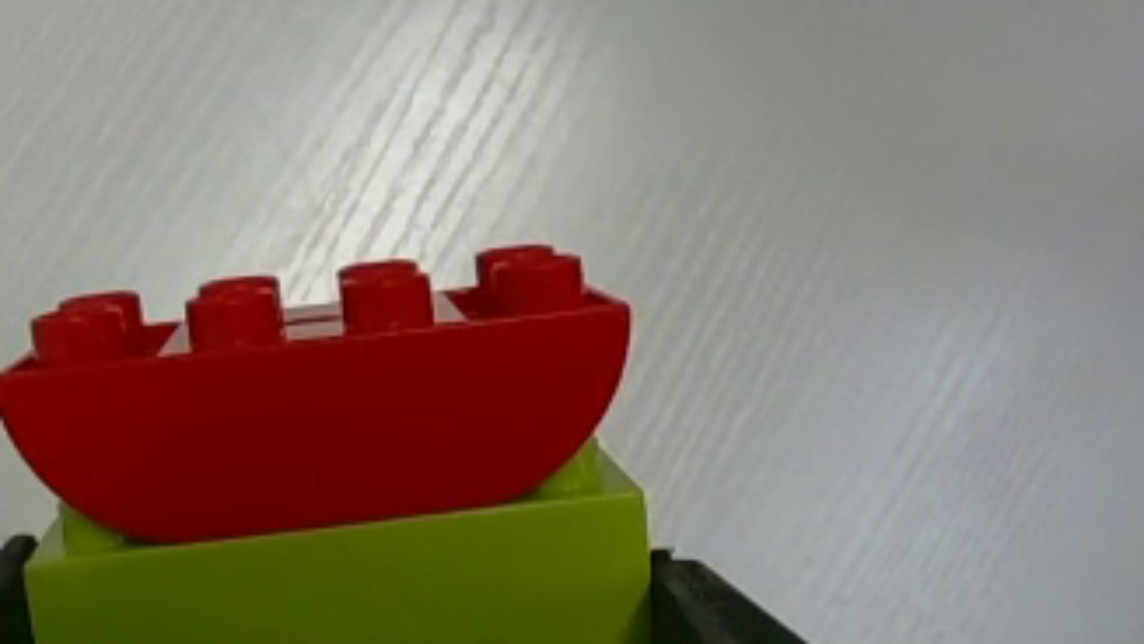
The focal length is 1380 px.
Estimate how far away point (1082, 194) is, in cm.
31.0
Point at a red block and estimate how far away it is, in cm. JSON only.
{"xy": [239, 418], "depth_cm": 13.6}
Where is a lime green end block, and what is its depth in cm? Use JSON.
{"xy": [155, 635], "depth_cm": 13.8}
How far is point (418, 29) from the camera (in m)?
0.299
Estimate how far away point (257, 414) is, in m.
0.136
